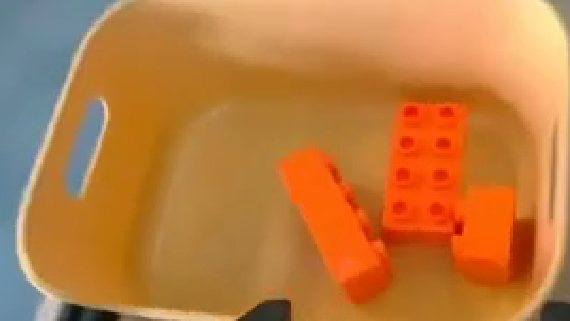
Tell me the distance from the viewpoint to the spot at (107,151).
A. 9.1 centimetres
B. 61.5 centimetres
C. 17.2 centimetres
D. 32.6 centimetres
D
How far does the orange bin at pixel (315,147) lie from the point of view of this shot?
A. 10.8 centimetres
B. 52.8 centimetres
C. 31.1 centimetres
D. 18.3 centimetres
C
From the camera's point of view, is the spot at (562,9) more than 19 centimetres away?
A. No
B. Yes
B
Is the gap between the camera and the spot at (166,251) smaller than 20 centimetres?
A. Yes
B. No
B
